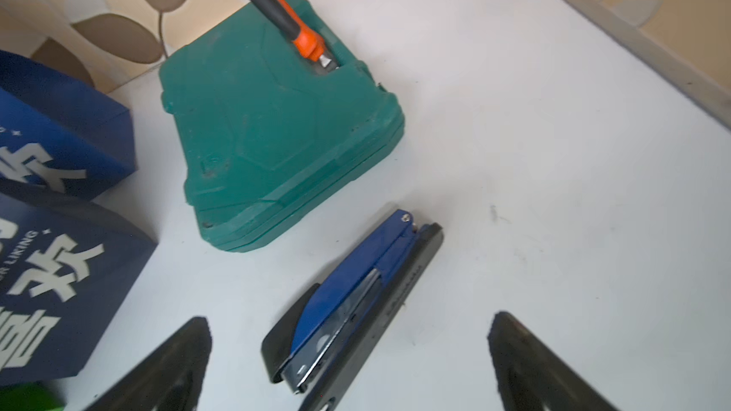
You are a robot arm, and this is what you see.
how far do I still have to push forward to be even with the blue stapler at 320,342 6.1 centimetres
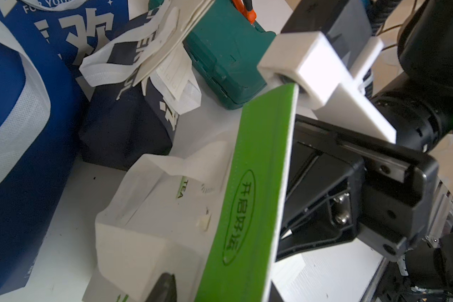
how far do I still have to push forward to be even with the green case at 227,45 39.2 centimetres
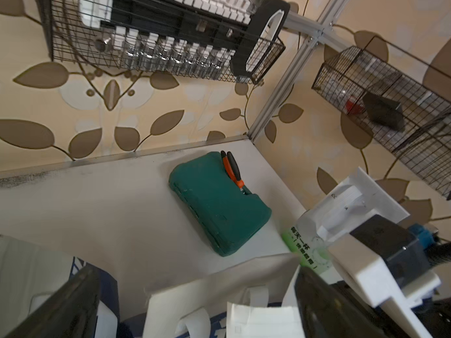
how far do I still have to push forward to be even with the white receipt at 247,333 3.0 centimetres
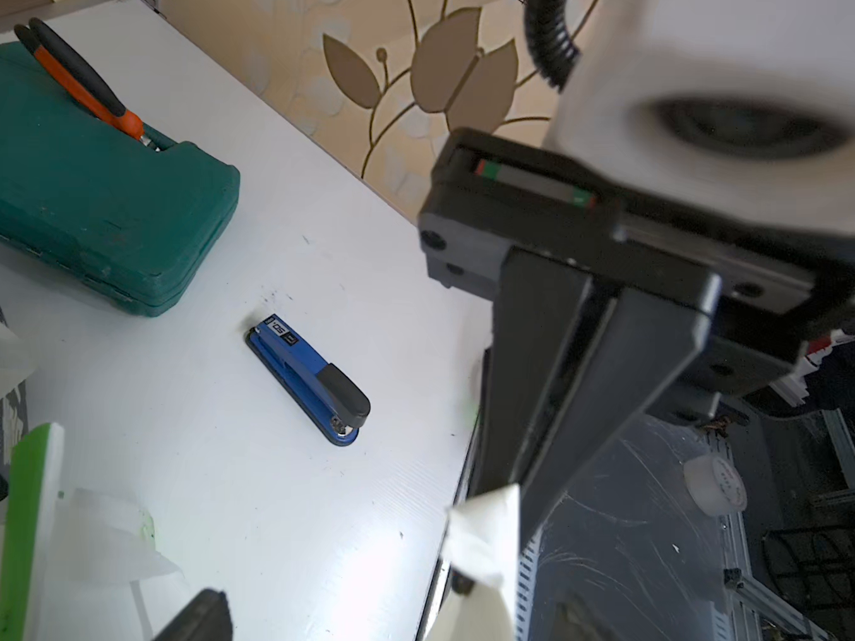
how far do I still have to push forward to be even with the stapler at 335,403 31.2 centimetres
